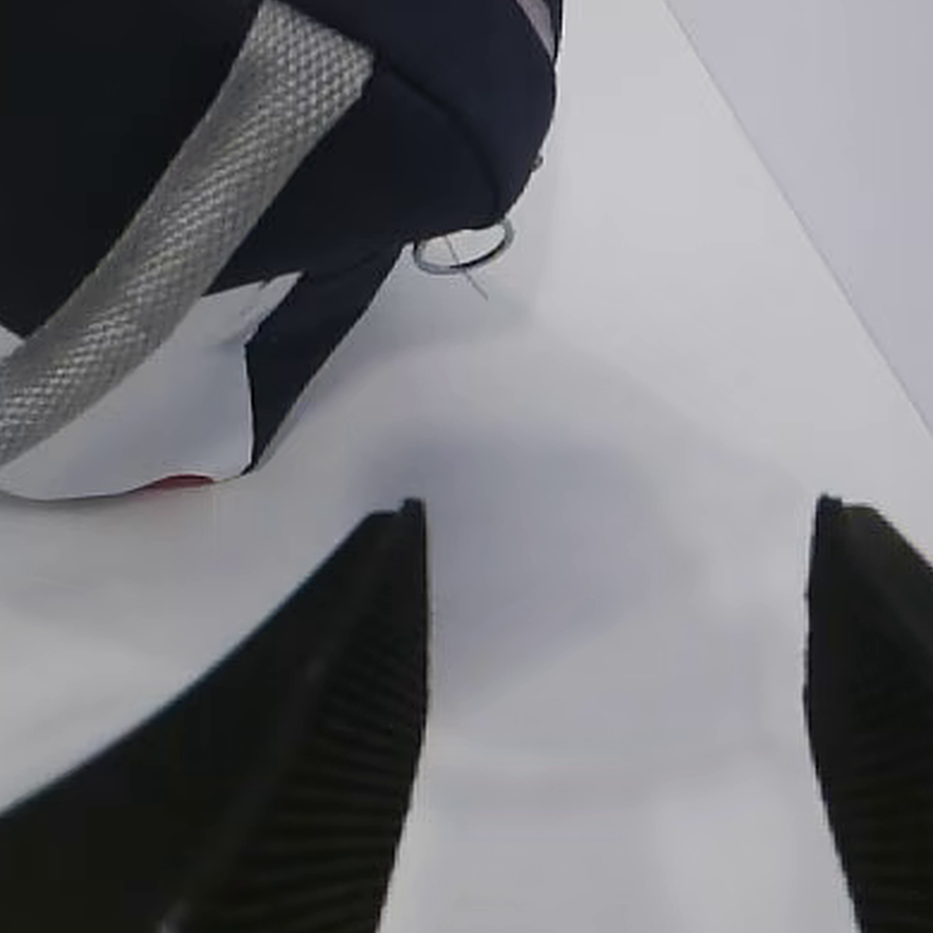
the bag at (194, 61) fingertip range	4.8in
